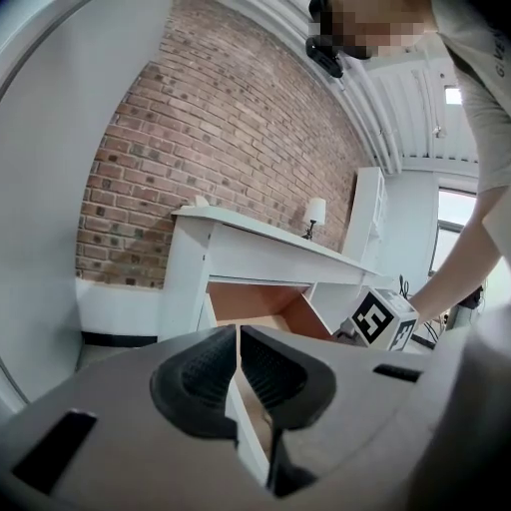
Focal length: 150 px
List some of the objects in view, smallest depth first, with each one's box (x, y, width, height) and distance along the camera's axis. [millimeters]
white cabinet with drawer: [158, 207, 234, 276], 231 mm
white table lamp: [303, 198, 23, 42], 931 mm
white bookshelf: [342, 167, 45, 100], 1254 mm

